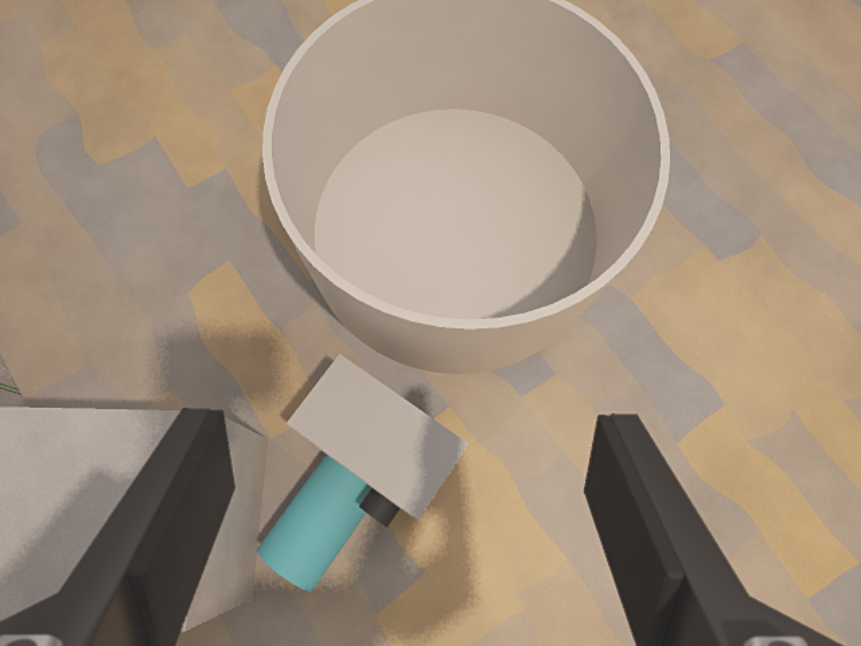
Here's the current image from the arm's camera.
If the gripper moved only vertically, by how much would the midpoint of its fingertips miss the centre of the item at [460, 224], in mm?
138 mm
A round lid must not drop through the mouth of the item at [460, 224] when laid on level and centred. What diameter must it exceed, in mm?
158 mm
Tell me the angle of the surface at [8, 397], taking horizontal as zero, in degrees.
90 deg
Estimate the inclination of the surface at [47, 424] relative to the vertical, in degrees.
90 deg
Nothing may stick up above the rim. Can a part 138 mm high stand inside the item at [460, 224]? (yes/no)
no
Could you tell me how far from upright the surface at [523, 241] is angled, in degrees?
90 deg
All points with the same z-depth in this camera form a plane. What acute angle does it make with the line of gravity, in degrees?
72 deg
